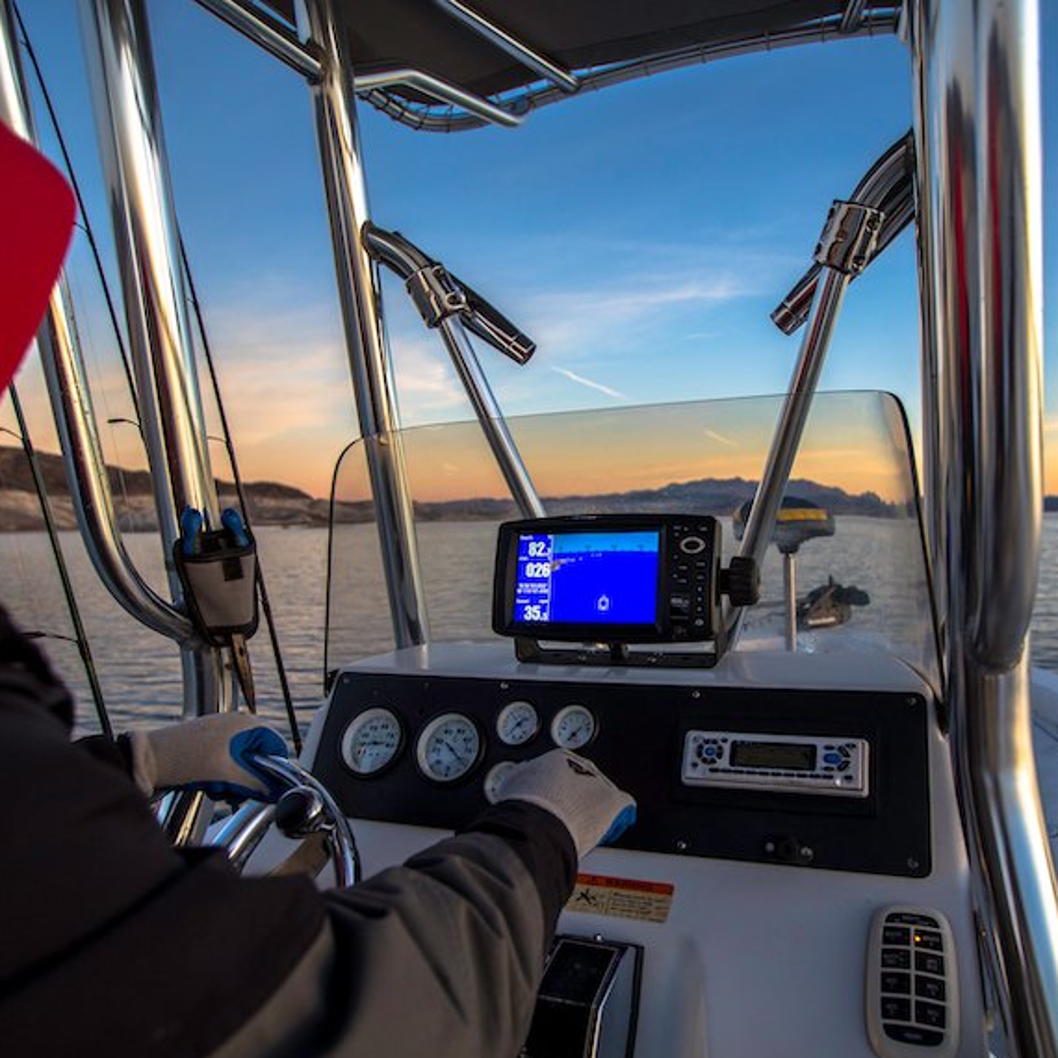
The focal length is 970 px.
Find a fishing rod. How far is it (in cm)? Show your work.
Position in the image: (244, 507)
Endpoints: (180, 240), (296, 752)
Span in pixels = sqrt((296 - 180)^2 + (752 - 240)^2) = 525 px
Physical span ≈ 82.9 cm
Depth = focal length * physical span / span in pixels = 970 * 82.9 / 525 = 153.2 cm
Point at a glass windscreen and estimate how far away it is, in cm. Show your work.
Position in the image: (659, 476)
Endpoints: (331, 526), (916, 515)
Span in pixels = sqrt((916 - 331)^2 + (526 - 515)^2) = 585 px
Physical span ≈ 72.2 cm
Depth = focal length * physical span / span in pixels = 970 * 72.2 / 585 = 119.7 cm
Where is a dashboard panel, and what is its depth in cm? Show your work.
Position in the image: (656, 754)
Endpoints: (322, 732), (928, 787)
Span in pixels = sqrt((928 - 322)^2 + (787 - 732)^2) = 608 px
Physical span ≈ 63.6 cm
Depth = focal length * physical span / span in pixels = 970 * 63.6 / 608 = 101.5 cm
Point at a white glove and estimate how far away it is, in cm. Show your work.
Position in the image: (206, 756)
Endpoints: (130, 756), (288, 754)
Span in pixels = sqrt((288 - 130)^2 + (756 - 754)^2) = 158 px
Physical span ≈ 14.8 cm
Depth = focal length * physical span / span in pixels = 970 * 14.8 / 158 = 90.9 cm
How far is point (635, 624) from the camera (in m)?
1.055
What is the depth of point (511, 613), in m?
1.123
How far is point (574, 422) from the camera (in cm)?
125.9
